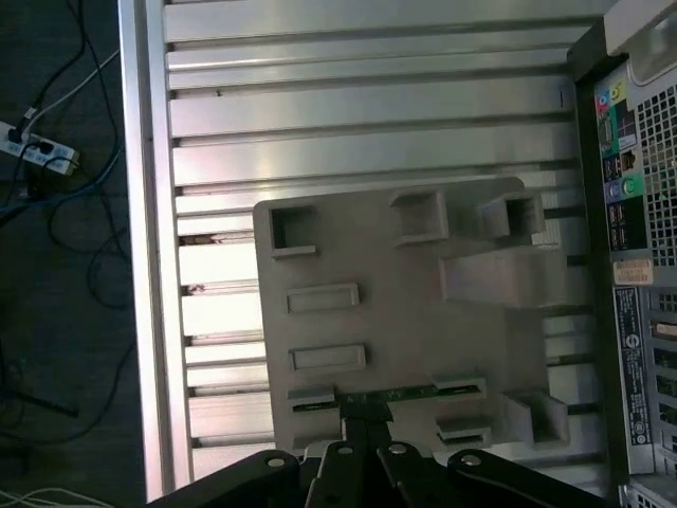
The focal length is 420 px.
The grey plastic plate @ (403, 318) — depth in centimetres? A rough figure will do. Say it as you would aloud. Thirty-two centimetres
Point (80, 261) — depth in centimetres? A rough figure will do. Say it as you would aloud. One hundred twelve centimetres
Point (176, 452) — depth in centimetres? A rough figure will do. Say it as you would aloud. Thirty-two centimetres
Point (592, 289) — depth in centimetres? A rough figure will do. Say it as you would aloud. Thirty-two centimetres
Point (175, 389) — depth in centimetres? A rough figure will do. Say it as you would aloud. Thirty-three centimetres
Point (613, 173) — depth in centimetres? A rough figure will do. Say it as you would aloud. Thirty-one centimetres
